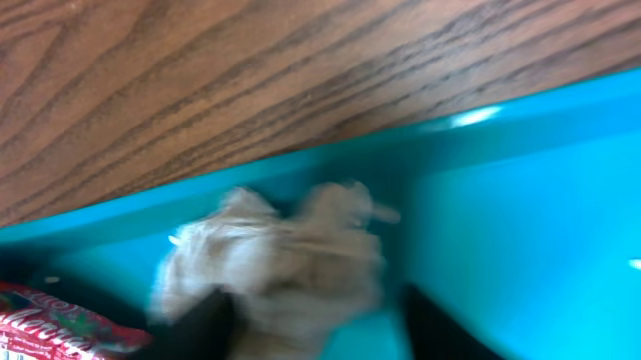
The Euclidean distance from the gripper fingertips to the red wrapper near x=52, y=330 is 8.0 cm.
